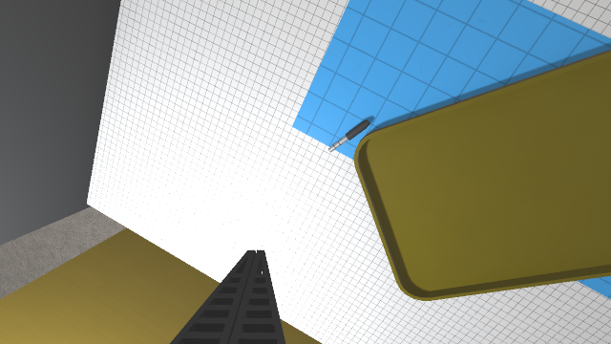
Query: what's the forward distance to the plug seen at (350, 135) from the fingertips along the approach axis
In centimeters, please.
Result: 27.0 centimeters
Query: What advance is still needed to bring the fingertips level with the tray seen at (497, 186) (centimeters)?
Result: 23.0 centimeters
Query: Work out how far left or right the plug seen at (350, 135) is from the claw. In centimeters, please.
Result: 7.2 centimeters to the right
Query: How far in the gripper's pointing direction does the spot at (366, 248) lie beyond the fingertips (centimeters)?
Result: 25.9 centimeters
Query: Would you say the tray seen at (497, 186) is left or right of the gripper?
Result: Right
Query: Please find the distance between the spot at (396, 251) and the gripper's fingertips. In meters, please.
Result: 0.337 meters
